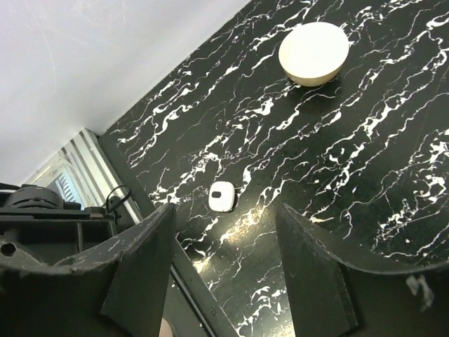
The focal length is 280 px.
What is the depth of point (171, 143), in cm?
57.5
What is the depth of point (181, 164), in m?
0.553
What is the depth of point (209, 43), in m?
0.626
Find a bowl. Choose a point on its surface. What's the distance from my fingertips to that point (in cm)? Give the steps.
Where the fingertips would meet: at (223, 207), depth ≈ 14.9 cm
Bowl: at (313, 50), depth ≈ 49.9 cm
Ahead = object depth − fingertip depth = 49.9 − 14.9 = 35.0 cm
Right of the fingertips ≈ 16.0 cm
Down from the fingertips ≈ -24.0 cm
Distance = √(ahead² + right² + down²) = √(35.0² + 16.0² + (-24.0)²) = 45.4 cm
